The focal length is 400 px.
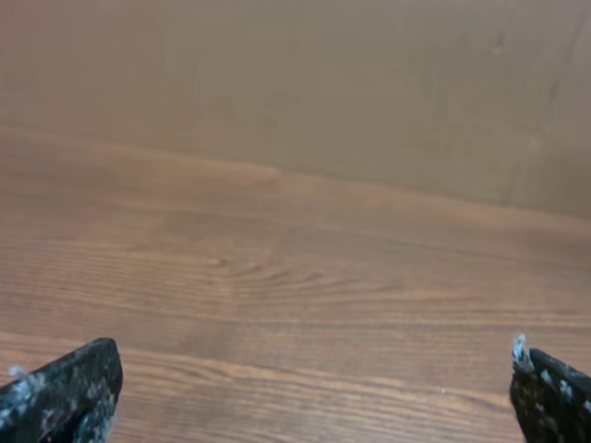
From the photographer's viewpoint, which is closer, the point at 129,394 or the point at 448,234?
the point at 129,394

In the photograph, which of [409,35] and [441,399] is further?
[409,35]

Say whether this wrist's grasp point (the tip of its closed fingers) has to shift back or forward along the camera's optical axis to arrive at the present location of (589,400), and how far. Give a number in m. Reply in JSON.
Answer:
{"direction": "back", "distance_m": 0.029}

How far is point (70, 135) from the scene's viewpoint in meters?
0.623

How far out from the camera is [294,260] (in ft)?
1.374

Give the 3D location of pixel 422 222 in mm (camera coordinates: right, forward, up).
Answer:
(172, 529, -1)

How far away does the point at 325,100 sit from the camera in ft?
1.863

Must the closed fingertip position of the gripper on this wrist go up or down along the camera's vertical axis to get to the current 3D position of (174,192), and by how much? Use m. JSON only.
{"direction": "up", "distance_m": 0.070}

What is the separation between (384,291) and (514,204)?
1.185 feet

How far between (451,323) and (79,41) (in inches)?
23.13

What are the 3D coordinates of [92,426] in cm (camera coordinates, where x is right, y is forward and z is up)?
(-4.3, 8.7, -4.4)

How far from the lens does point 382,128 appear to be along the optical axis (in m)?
0.580

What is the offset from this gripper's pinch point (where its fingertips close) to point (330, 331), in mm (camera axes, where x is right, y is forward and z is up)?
(24, 242, -59)

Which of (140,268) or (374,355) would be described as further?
(140,268)

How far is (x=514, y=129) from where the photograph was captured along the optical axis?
563 mm

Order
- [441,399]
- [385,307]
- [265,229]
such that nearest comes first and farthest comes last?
[441,399] < [385,307] < [265,229]

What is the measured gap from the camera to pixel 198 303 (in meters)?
0.349

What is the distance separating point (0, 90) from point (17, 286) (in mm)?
408

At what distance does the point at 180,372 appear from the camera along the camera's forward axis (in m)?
0.287

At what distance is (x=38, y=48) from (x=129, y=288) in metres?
0.421

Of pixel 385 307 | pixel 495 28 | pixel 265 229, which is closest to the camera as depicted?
pixel 385 307

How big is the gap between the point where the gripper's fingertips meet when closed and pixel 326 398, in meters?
0.208

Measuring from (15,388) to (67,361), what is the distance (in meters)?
0.011

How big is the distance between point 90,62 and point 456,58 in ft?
1.649

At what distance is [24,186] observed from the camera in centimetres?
47.9

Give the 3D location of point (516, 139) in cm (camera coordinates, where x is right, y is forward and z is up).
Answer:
(32.8, 56.9, 12.1)

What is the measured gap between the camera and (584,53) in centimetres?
50.7
